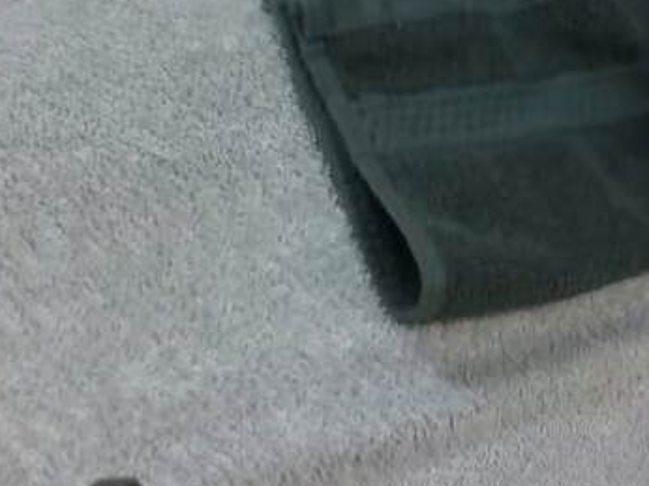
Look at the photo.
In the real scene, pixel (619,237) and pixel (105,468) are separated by 194 mm, point to point.
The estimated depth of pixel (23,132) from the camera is 351 mm.
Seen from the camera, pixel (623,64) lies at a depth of 430 mm.
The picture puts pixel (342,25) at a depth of 401 mm.
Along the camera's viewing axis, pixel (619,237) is 400 mm out.
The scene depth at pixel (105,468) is 321 mm.
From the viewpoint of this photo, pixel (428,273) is 363 mm away.
